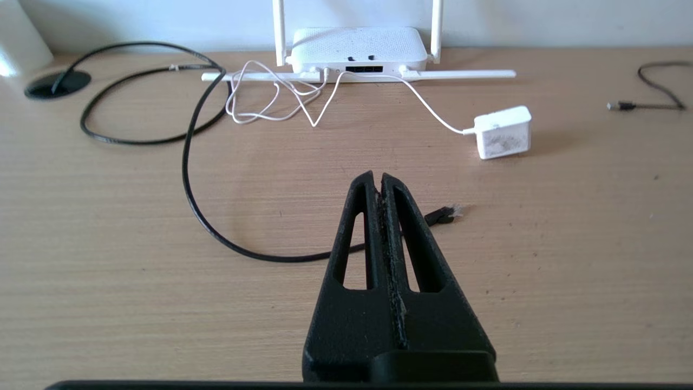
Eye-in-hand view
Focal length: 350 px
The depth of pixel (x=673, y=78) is 54 centimetres.
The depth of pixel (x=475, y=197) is 38 centimetres.
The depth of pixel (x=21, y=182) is 40 centimetres.
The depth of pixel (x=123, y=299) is 30 centimetres.
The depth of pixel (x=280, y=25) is 54 centimetres.
